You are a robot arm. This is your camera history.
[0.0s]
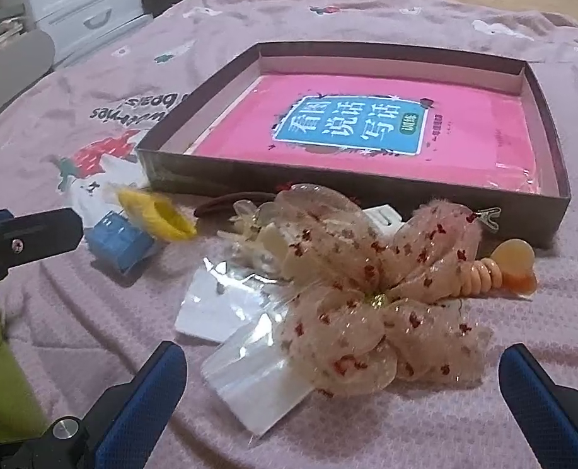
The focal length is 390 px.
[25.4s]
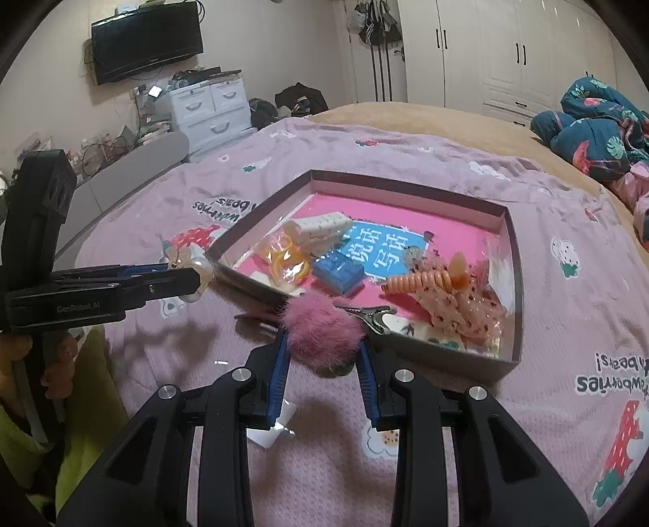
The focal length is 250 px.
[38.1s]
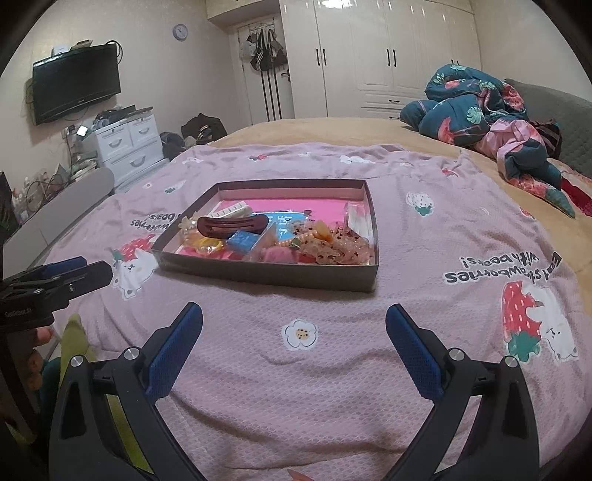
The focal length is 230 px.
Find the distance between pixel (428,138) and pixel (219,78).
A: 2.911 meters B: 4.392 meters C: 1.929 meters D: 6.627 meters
A
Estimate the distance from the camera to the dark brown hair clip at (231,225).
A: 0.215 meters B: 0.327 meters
B
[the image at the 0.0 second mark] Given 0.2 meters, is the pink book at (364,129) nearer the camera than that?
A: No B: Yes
A
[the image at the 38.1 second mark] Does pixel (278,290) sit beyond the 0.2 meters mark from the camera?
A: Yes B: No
A
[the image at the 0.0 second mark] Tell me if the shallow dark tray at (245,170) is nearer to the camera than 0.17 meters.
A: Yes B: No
B
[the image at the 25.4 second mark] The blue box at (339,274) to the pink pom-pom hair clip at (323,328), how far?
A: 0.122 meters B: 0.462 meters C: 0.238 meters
A
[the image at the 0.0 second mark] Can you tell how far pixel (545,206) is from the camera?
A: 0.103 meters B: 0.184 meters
B
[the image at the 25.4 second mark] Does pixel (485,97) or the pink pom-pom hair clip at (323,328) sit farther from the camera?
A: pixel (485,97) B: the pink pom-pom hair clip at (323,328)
A
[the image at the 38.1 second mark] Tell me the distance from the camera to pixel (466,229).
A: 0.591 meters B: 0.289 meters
B
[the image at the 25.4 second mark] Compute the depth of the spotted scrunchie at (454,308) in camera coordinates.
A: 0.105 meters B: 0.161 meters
B
